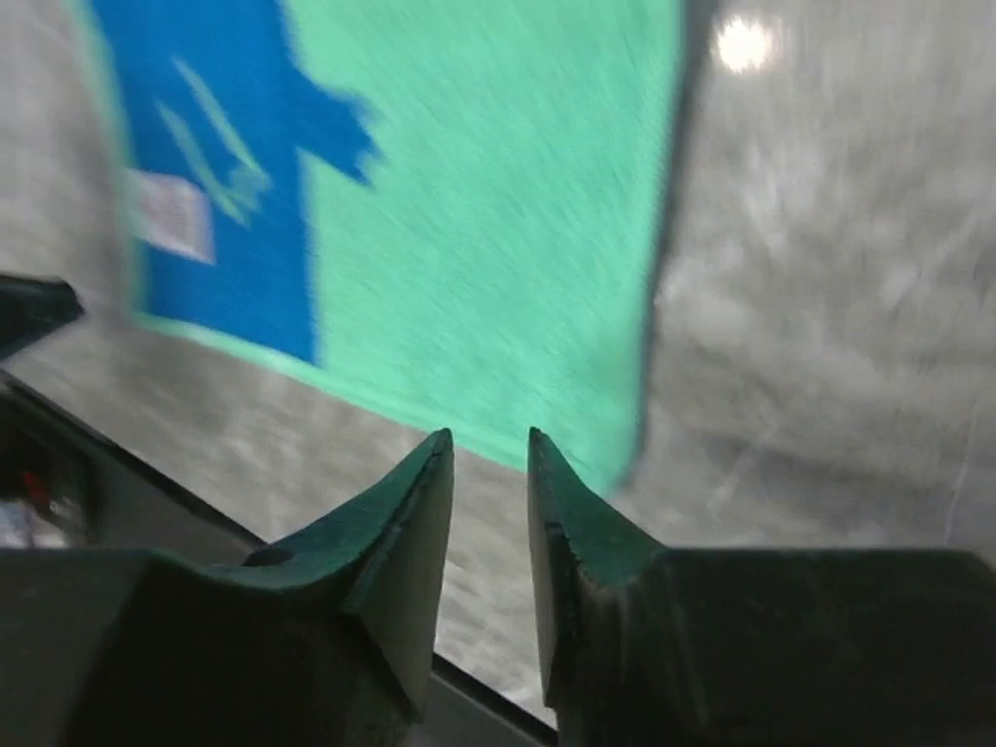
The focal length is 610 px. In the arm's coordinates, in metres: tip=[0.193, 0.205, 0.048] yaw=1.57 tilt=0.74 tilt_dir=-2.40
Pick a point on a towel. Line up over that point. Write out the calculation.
Towel: pixel (392, 201)
Where the gripper would land: (576, 385)
Gap right in the picture ~ -0.066 m
Gap up in the picture ~ 0.052 m
Picture right, in the arm's axes = (cos(yaw), sin(yaw)) = (cos(1.57), sin(1.57)) = (0.001, 1.000)
Picture up, in the arm's axes = (-sin(yaw), cos(yaw)) = (-1.000, 0.001)
Move = gap right * picture right + gap up * picture up = -0.066 * (0.001, 1.000) + 0.052 * (-1.000, 0.001) = (-0.052, -0.066) m
New position = tip + move = (0.193, 0.205) + (-0.052, -0.066) = (0.141, 0.139) m
Length of the move = sqrt((-0.052)**2 + (-0.066)**2) = 0.084 m
Lined up before the move (within 0.02 m)? 0.084 >= 0.02, so no
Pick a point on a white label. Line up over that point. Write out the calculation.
White label: pixel (175, 209)
Where the gripper would land: (576, 385)
Gap right in the picture ~ -0.196 m
Gap up in the picture ~ 0.044 m
Picture right, in the arm's axes = (cos(yaw), sin(yaw)) = (cos(1.57), sin(1.57)) = (0.001, 1.000)
Picture up, in the arm's axes = (-sin(yaw), cos(yaw)) = (-1.000, 0.001)
Move = gap right * picture right + gap up * picture up = -0.196 * (0.001, 1.000) + 0.044 * (-1.000, 0.001) = (-0.044, -0.196) m
New position = tip + move = (0.193, 0.205) + (-0.044, -0.196) = (0.149, 0.009) m
Length of the move = sqrt((-0.044)**2 + (-0.196)**2) = 0.201 m
Lined up before the move (within 0.02 m)? 0.201 >= 0.02, so no
